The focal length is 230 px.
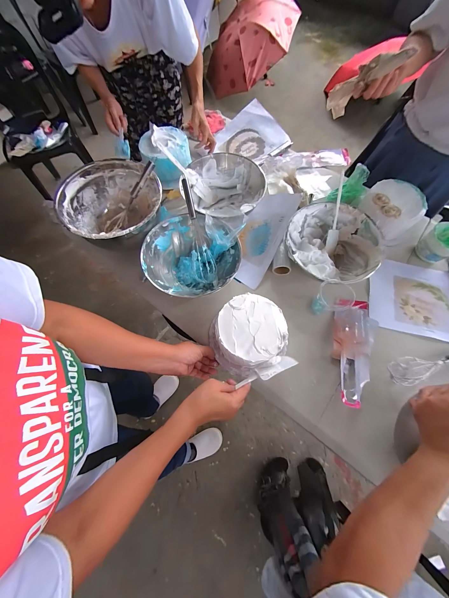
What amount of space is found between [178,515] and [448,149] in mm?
1753

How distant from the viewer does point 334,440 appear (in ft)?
1.59

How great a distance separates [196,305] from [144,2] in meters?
0.88

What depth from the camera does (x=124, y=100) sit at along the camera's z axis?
3.297 feet

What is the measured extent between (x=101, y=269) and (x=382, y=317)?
1.60 m

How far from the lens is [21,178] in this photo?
204.5 cm

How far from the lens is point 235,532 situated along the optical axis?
1.05 metres

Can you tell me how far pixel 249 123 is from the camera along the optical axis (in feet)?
2.90

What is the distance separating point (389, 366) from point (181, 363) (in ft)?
1.64

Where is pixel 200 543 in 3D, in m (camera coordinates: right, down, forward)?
(-0.111, 1.142, 1.057)

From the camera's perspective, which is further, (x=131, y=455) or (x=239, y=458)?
(x=239, y=458)

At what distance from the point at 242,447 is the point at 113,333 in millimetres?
1079

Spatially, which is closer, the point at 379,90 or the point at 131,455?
the point at 131,455

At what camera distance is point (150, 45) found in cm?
78.2

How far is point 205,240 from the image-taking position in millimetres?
659

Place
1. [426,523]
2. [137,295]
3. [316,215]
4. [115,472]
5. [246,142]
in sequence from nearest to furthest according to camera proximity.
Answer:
1. [426,523]
2. [115,472]
3. [316,215]
4. [246,142]
5. [137,295]

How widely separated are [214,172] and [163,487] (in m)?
1.39

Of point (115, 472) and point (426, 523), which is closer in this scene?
point (426, 523)

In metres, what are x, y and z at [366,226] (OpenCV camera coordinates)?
(0.395, -0.202, 0.628)

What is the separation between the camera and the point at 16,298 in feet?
0.88

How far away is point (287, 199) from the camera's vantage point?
0.66 metres

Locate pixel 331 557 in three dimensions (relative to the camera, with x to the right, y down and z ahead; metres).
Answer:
(0.136, 0.326, 0.286)

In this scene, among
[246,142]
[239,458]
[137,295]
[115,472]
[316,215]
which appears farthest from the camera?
[137,295]
